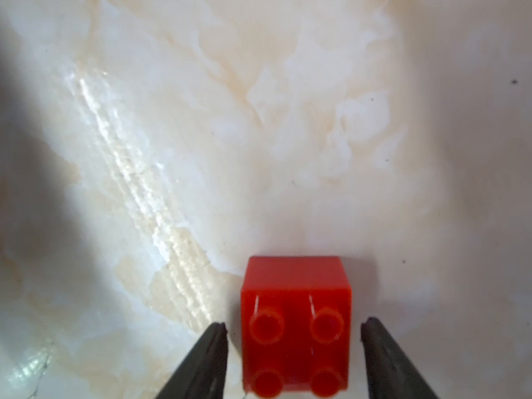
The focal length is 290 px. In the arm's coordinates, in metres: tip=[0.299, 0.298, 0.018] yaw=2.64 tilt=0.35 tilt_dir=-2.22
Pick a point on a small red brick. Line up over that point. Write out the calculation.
Small red brick: at (296, 293)
Going straight down, the gripper lands at: (297, 340)
Gap right in the image ~ 0.000 m
Gap up in the image ~ 0.021 m
Image right, in the arm's axes = (cos(yaw), sin(yaw)) = (cos(2.64), sin(2.64)) = (-0.877, 0.481)
Image up, in the arm's axes = (-sin(yaw), cos(yaw)) = (-0.481, -0.877)
Move = gap right * image right + gap up * image up = 0.000 * (-0.877, 0.481) + 0.021 * (-0.481, -0.877) = (-0.010, -0.018) m
Target = tip + move = (0.299, 0.298) + (-0.010, -0.018) = (0.289, 0.280) m
Length of the move = sqrt((-0.010)**2 + (-0.018)**2) = 0.021 m
Lined up before the move (within 0.02 m)? 0.021 >= 0.02, so no
